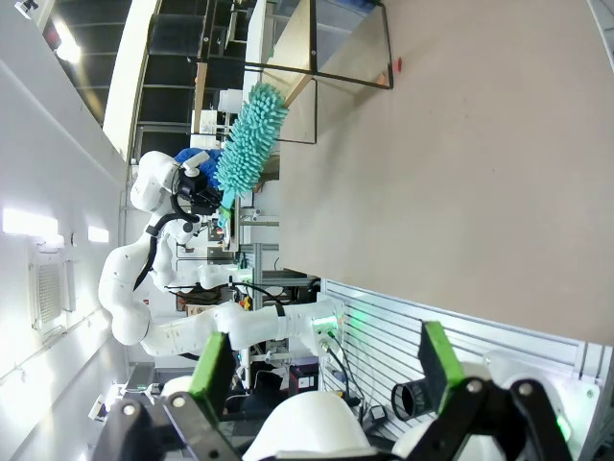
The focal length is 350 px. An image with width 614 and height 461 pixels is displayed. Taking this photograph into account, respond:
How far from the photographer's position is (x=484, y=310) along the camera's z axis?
1.265 feet

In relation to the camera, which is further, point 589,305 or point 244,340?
point 244,340

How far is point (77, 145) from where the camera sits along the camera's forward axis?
10.098ft

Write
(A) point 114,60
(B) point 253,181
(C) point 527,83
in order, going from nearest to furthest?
(C) point 527,83, (B) point 253,181, (A) point 114,60

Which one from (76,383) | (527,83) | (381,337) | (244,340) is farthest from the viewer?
(76,383)

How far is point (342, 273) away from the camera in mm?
791

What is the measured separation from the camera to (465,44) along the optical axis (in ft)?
1.291

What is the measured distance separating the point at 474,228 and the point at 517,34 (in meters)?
0.254

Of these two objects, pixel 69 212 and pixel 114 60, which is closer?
pixel 69 212

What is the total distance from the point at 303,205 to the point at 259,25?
2.072 metres

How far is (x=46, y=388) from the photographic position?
2100 mm

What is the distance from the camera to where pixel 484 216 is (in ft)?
1.280

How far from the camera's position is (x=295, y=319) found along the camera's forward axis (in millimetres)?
1092

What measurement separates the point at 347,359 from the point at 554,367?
0.742 meters

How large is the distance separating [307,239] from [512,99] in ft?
2.461

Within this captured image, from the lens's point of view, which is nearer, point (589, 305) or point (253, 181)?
point (589, 305)

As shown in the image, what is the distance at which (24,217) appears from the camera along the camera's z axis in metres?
2.033

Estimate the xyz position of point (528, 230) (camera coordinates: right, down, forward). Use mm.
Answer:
(242, -8, 327)

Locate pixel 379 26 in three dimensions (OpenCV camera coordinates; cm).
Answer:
(14.7, -43.2, 60.8)

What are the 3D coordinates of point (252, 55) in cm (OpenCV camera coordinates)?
(-44.0, -146.0, 249.4)

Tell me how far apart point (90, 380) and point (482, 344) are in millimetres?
4343

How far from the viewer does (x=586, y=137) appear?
0.809 feet

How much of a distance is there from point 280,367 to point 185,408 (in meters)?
2.723
